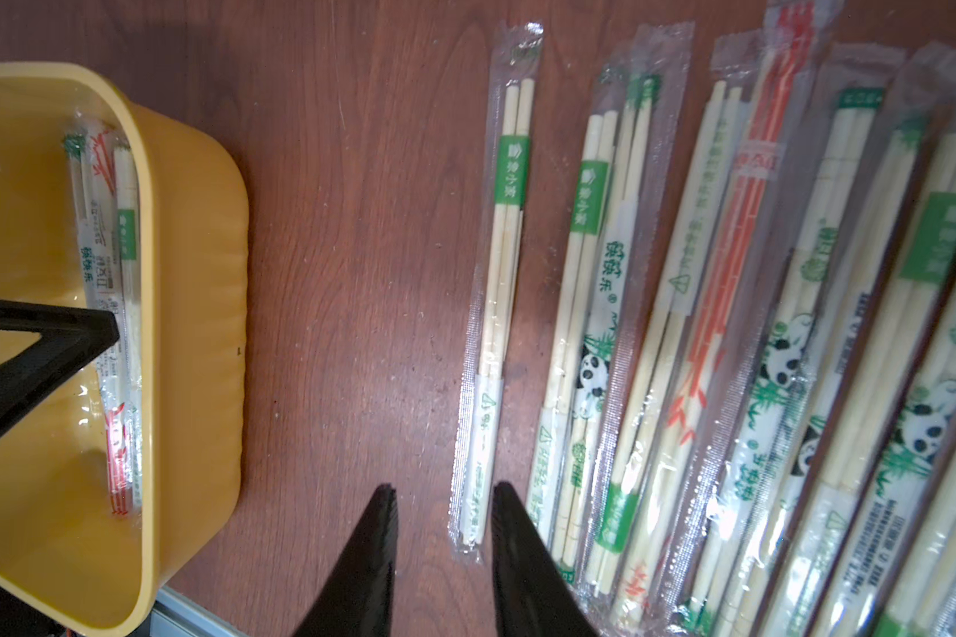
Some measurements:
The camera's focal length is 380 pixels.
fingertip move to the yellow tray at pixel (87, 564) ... 0.196m left / 0.126m down / 0.058m forward.
